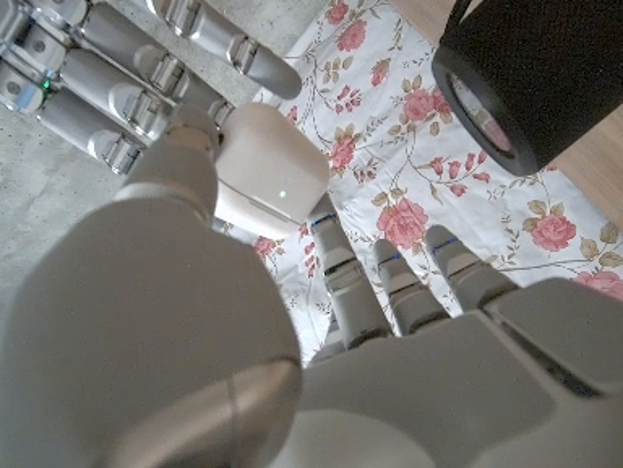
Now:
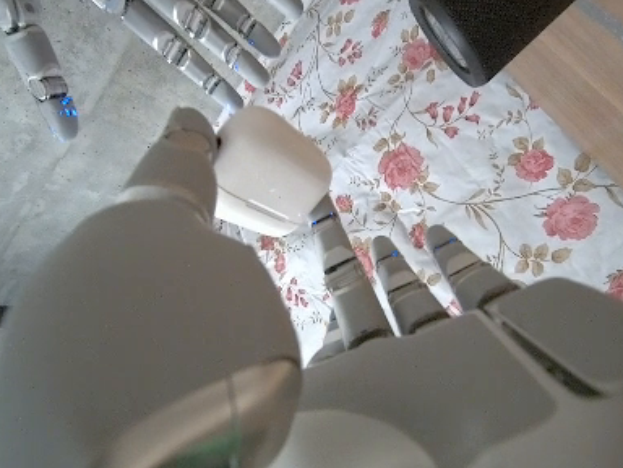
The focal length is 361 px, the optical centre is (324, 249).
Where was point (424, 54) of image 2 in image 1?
[427, 105]
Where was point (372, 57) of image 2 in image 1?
[371, 106]
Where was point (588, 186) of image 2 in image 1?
[617, 260]
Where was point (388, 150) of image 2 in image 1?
[388, 205]
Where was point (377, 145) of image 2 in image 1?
[376, 199]
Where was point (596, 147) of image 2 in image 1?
out of view
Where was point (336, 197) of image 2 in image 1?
hidden
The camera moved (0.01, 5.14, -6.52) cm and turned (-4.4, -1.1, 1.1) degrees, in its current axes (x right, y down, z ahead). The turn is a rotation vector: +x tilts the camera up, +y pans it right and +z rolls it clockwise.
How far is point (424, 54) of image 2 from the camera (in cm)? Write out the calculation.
Match in image 1: (427, 105)
Lens distortion: small, but non-square pixels can throw off triangulation
Estimated depth ≈ 65.3 cm
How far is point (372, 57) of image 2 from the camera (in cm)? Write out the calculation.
Match in image 1: (371, 106)
Lens distortion: small, but non-square pixels can throw off triangulation
Estimated depth ≈ 71.7 cm
